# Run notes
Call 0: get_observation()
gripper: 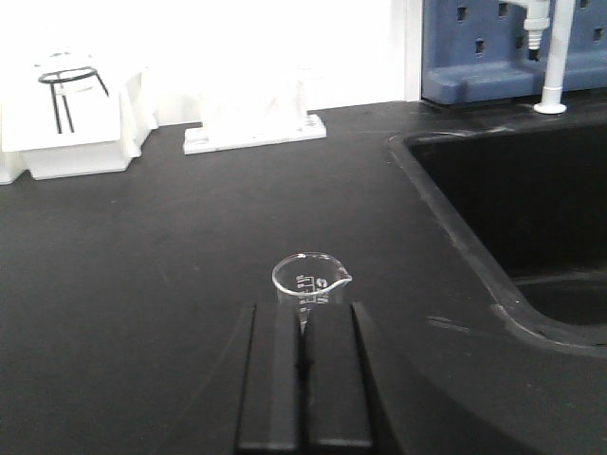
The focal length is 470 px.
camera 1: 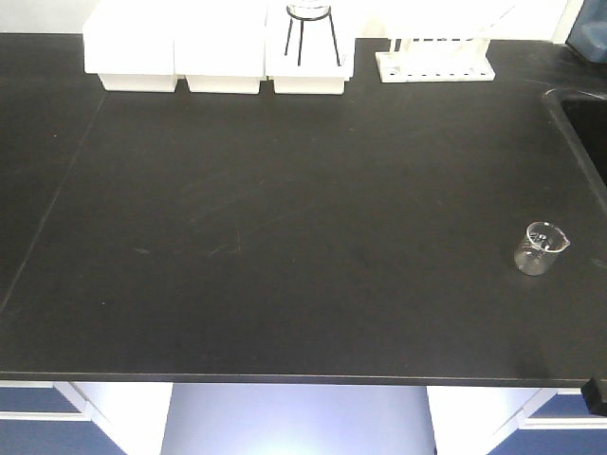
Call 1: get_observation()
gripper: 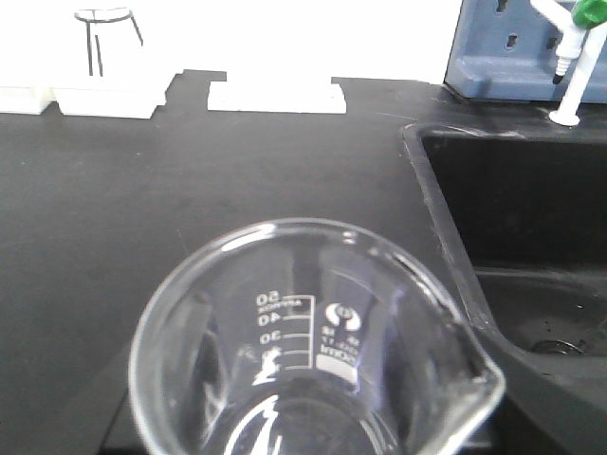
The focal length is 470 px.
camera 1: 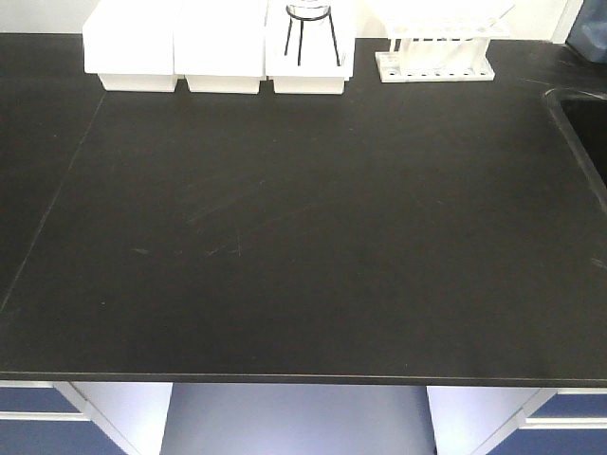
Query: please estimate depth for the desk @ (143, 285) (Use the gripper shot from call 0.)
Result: 42.5 cm
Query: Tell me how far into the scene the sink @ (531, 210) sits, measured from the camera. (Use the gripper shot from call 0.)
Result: 74.7 cm
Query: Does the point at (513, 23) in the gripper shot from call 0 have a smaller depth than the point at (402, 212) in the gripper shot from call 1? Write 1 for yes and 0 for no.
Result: 0
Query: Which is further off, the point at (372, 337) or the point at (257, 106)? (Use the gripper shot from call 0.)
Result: the point at (257, 106)
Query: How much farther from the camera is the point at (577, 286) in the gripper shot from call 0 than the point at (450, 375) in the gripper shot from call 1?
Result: 70.0 cm
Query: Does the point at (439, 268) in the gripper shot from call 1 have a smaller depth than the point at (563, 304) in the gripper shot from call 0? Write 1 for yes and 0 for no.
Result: 1
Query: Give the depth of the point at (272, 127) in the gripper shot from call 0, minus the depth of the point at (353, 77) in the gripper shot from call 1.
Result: -14.3 cm
